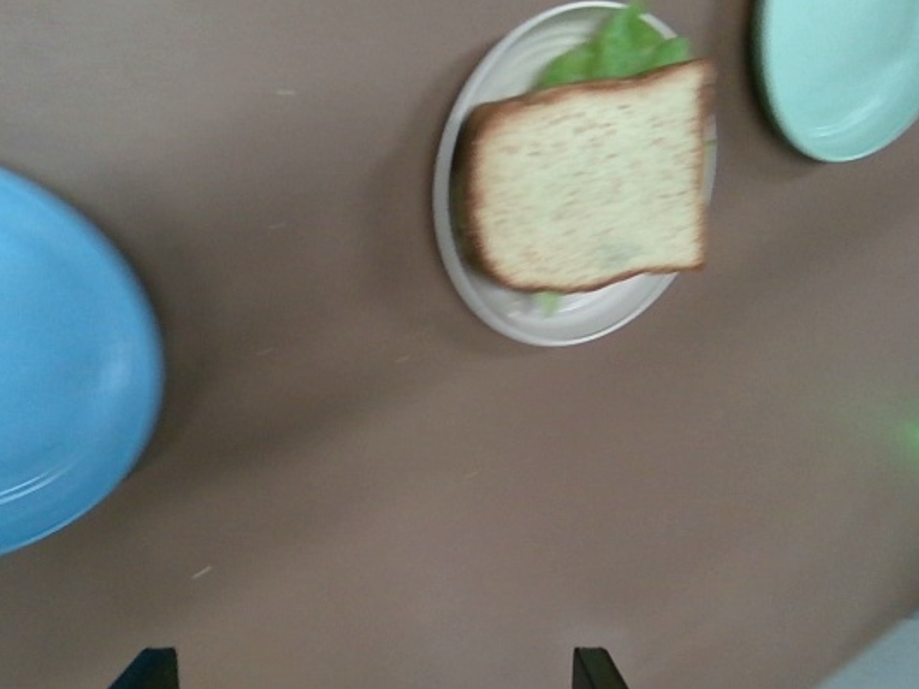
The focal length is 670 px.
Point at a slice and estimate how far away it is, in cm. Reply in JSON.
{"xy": [580, 195], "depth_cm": 40.0}
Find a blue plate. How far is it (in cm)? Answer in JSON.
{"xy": [14, 353], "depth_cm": 32.7}
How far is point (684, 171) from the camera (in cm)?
40.8
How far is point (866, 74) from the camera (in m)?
0.495
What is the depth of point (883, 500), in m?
0.750
